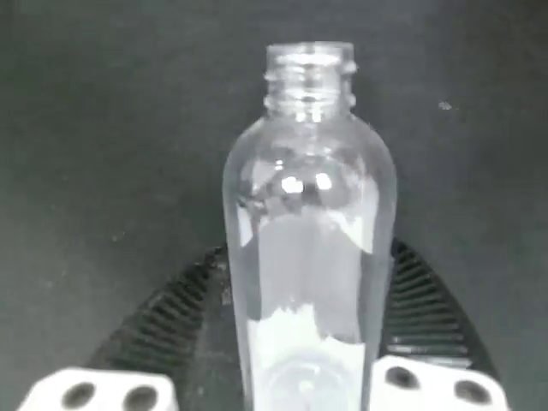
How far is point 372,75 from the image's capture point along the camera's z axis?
0.104m

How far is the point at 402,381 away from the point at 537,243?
8.2 centimetres

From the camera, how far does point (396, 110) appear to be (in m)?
0.108

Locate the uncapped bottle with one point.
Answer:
(308, 171)

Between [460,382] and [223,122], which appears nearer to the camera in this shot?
[460,382]

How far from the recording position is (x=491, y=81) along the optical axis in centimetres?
10.5

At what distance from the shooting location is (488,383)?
75mm

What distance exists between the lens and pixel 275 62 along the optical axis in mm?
104

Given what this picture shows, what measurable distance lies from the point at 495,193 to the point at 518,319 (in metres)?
0.055

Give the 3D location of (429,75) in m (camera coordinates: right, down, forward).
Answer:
(0.043, -0.034, 0.104)

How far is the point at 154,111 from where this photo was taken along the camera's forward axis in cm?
11.3

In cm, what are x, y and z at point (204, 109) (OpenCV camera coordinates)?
(-1.9, -2.7, 11.2)

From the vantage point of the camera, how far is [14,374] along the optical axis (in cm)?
16.3

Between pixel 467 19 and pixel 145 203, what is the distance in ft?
0.346

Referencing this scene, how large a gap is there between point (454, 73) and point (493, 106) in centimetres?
1.6

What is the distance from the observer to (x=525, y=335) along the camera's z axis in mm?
145

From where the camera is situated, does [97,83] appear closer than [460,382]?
No
